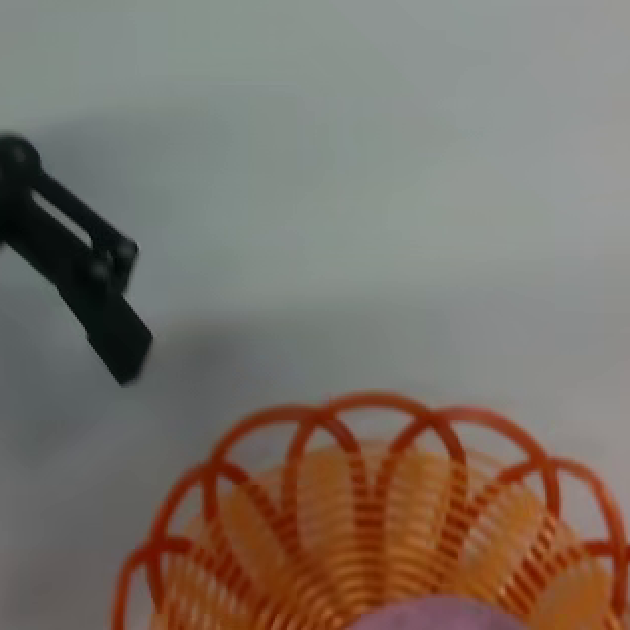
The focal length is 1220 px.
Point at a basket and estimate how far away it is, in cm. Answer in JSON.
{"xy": [259, 566], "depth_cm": 31.5}
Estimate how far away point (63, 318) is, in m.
0.422
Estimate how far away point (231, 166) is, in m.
0.474
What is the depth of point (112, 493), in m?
0.362
